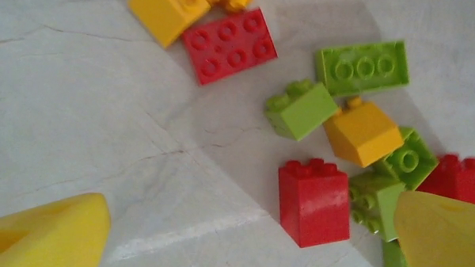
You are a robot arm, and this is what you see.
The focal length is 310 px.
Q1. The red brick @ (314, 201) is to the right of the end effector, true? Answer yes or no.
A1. yes

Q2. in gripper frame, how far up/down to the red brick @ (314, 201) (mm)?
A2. down: 59 millimetres

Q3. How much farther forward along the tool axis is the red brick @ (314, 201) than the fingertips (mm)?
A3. ~61 millimetres

